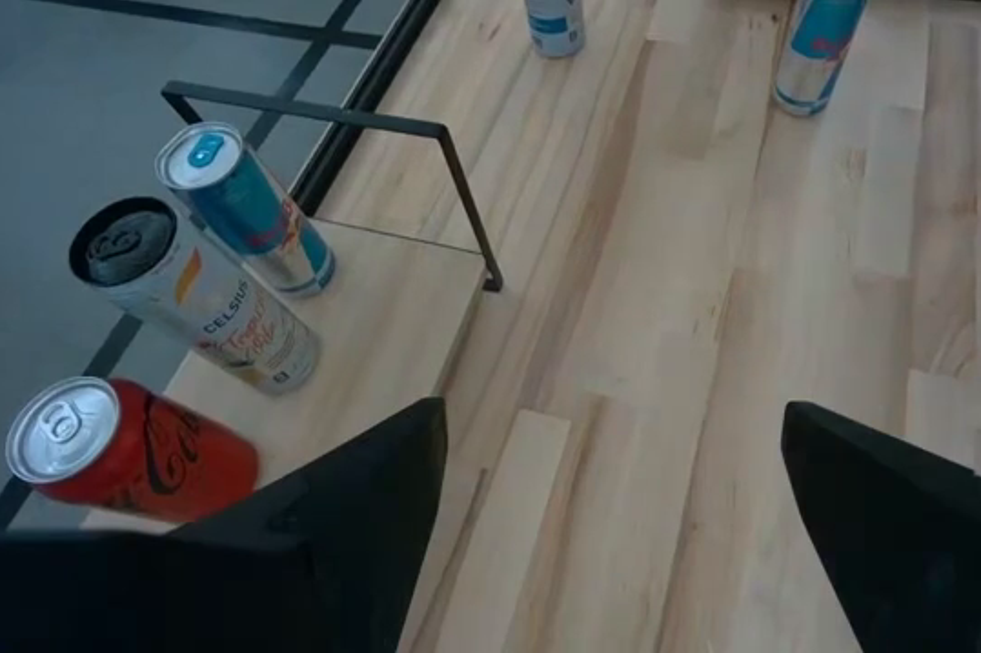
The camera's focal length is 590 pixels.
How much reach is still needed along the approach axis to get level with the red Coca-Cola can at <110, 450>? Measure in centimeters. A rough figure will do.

Still 15 cm.

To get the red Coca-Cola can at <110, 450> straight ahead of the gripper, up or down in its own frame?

To aim directly at the red Coca-Cola can at <110, 450>, the end effector must shift, in its own frame, down.

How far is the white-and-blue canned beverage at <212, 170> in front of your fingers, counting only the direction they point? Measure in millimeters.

Still 259 mm.

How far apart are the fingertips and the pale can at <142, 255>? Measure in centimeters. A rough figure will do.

Distance is 30 cm.

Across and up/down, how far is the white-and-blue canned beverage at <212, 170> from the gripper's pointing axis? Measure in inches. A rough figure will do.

To center the white-and-blue canned beverage at <212, 170> on the tool axis, the gripper moves 9 in to the left and 1 in up.

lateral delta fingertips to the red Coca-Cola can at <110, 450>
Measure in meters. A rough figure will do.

For the red Coca-Cola can at <110, 450>: 0.24 m to the left.

